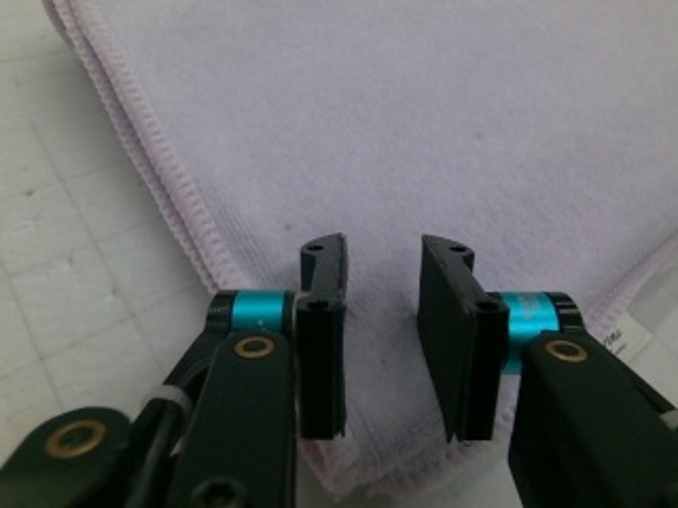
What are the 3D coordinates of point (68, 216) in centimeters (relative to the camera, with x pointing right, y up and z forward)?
(-7.1, 1.0, 12.0)

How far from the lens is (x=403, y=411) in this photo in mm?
91

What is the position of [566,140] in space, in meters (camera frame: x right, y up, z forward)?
(0.084, 0.042, 0.169)

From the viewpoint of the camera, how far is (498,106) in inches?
6.74

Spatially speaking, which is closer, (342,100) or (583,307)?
(583,307)

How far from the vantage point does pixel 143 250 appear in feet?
0.390

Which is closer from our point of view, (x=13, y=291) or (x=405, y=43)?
(x=13, y=291)

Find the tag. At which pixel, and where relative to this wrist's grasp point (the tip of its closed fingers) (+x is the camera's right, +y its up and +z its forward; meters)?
(628, 339), offset (0.071, -0.017, 0.015)

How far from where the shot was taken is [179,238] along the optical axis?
11.1 centimetres

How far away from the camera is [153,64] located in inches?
5.36

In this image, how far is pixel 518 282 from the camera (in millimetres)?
121

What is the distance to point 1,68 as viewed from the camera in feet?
0.479

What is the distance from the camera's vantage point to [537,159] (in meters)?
0.161

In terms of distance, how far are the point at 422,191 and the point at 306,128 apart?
0.132ft

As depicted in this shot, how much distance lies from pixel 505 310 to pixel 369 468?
38 millimetres

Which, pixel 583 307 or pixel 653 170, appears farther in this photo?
pixel 653 170

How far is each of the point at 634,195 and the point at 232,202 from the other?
0.141 m

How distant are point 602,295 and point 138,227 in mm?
127
